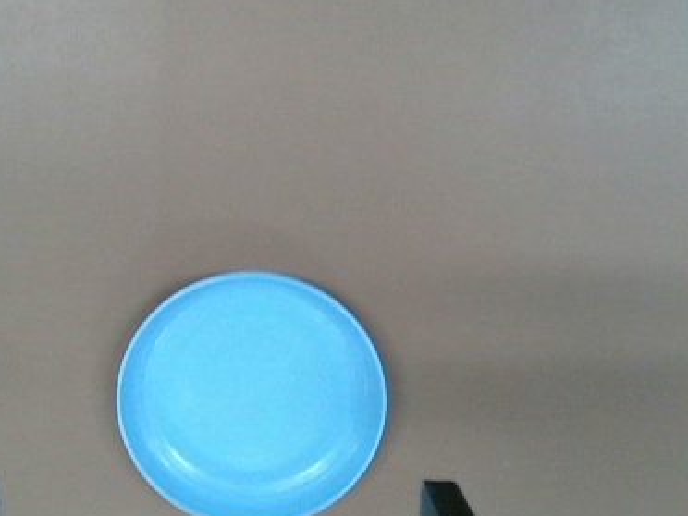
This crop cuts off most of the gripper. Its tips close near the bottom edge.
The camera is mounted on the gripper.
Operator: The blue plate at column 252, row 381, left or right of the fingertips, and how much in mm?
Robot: Right 6 millimetres.
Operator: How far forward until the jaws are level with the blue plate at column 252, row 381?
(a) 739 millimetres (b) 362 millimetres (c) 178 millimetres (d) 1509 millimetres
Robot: b
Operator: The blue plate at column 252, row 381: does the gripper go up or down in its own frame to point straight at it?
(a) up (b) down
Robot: b
